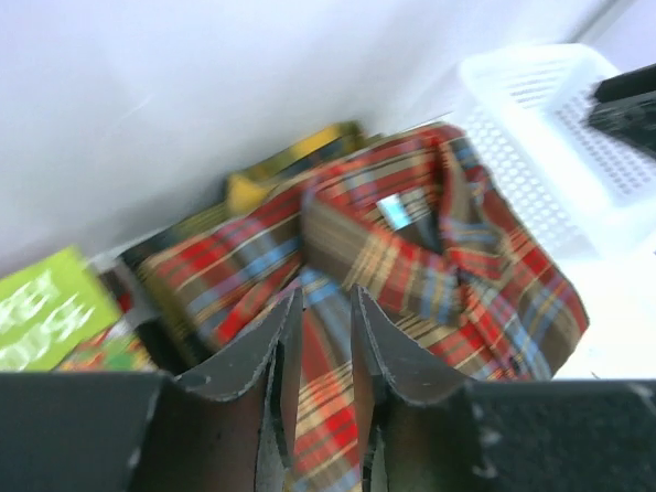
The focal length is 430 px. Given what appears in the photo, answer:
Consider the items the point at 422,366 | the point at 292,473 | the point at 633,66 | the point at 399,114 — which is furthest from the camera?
the point at 633,66

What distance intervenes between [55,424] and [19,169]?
216 millimetres

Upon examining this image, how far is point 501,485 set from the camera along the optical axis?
0.114ft

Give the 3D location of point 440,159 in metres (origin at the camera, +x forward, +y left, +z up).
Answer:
(0.352, -0.092, 0.071)

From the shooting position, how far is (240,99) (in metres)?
0.27

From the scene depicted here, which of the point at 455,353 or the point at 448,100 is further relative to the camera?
the point at 448,100

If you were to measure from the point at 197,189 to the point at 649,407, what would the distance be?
0.33 meters

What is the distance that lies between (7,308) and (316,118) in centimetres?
24.9

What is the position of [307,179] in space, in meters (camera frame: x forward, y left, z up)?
(0.291, 0.014, 0.045)

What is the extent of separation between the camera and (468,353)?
0.28 metres

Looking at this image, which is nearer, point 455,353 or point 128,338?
point 128,338

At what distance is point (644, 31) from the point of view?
57.9cm

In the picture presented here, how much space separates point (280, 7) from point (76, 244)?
0.652 feet

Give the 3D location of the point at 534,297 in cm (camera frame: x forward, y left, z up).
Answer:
(35.6, -17.1, -4.3)

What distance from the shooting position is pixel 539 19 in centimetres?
47.9

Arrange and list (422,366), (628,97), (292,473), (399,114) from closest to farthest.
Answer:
(422,366), (292,473), (628,97), (399,114)

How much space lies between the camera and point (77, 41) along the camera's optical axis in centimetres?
16.3

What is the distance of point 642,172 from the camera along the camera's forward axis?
60.4 centimetres

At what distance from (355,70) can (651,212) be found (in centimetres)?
43.3

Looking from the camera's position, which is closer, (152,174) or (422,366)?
(422,366)

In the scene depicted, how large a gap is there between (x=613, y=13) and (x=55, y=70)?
70.1 centimetres

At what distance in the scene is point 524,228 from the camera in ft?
1.26

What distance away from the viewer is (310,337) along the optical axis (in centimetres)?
24.0
